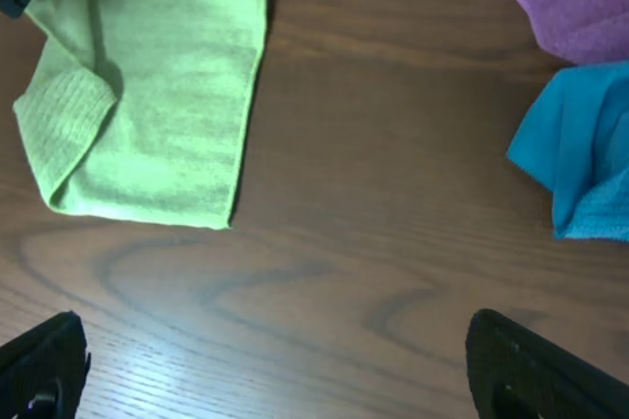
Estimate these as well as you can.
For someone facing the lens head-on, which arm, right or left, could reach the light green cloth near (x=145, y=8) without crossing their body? right
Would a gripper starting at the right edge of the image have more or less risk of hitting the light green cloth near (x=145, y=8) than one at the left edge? less
